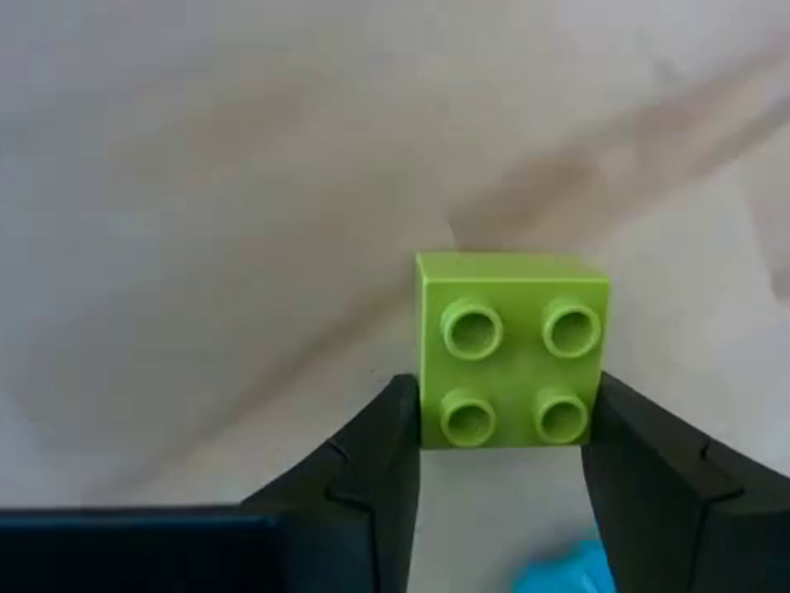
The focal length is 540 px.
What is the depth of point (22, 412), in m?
0.088
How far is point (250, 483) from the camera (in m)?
0.104
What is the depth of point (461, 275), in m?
0.088
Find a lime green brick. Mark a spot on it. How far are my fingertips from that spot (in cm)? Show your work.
Where the fingertips would meet: at (503, 394), depth ≈ 11.0 cm
Lime green brick: at (511, 348), depth ≈ 8.8 cm
Ahead = object depth − fingertip depth = 8.8 − 11.0 = -2.2 cm
Right of the fingertips ≈ -0.1 cm
Down from the fingertips ≈ -1.1 cm
Straight-line distance = √(ahead² + right² + down²) = √((-2.2)² + (-0.1)² + (-1.1)²) = 2.5 cm
